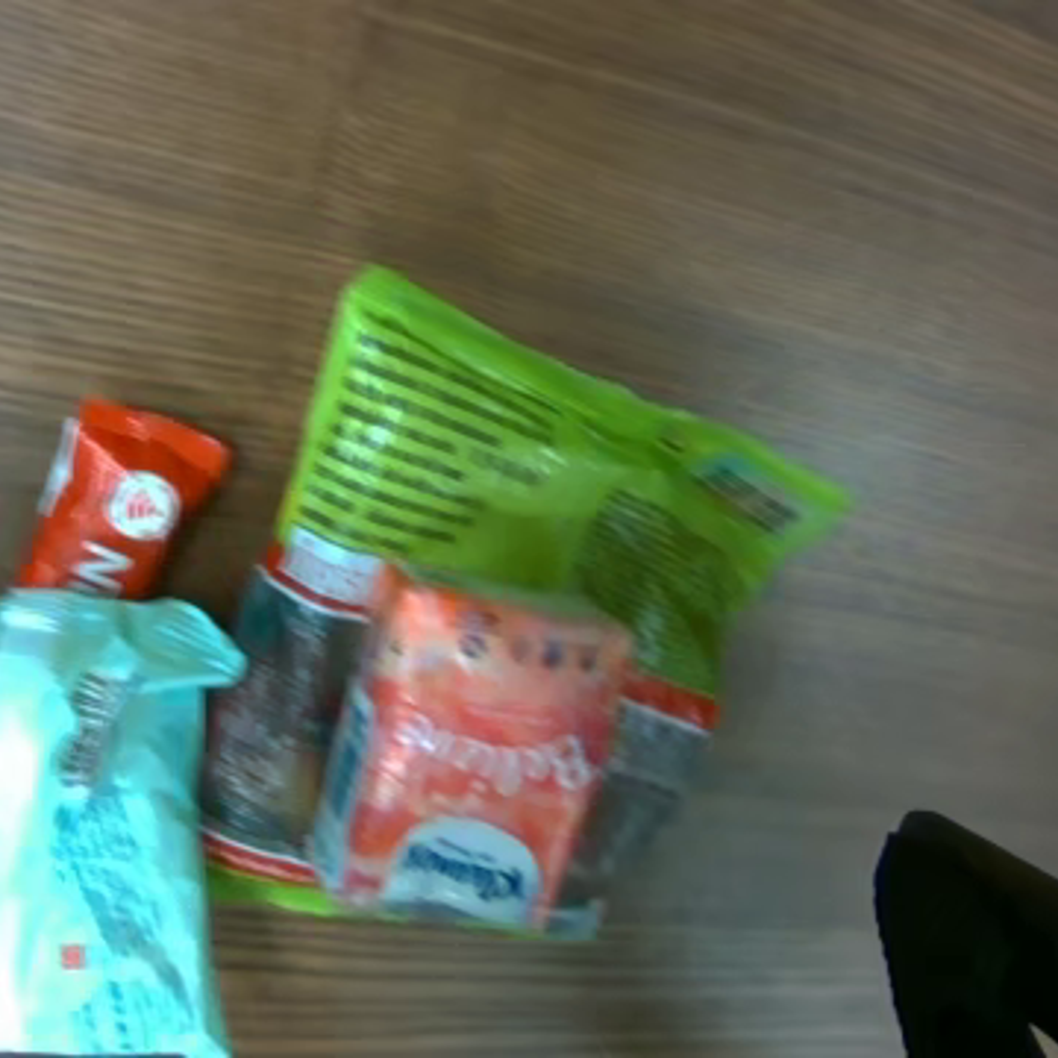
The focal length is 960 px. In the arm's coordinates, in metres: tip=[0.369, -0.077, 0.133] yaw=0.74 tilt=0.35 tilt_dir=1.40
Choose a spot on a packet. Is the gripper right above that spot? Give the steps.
Packet: pixel (39, 692)
Spot straight below the gripper: (238, 528)
Offset right in the picture ~ -0.043 m
Offset up in the picture ~ -0.018 m
Picture right, in the arm's axes = (cos(yaw), sin(yaw)) = (cos(0.74), sin(0.74)) = (0.738, 0.674)
Picture up, in the arm's axes = (-sin(yaw), cos(yaw)) = (-0.674, 0.738)
Move = offset right * picture right + offset up * picture up = -0.043 * (0.738, 0.674) + (-0.018) * (-0.674, 0.738) = (-0.020, -0.042) m
Target = tip + move = (0.369, -0.077) + (-0.020, -0.042) = (0.349, -0.119) m
Distance to move = sqrt((-0.020)**2 + (-0.042)**2) = 0.047 m
Lined up (within 0.02 m)? 0.047 >= 0.02, so no
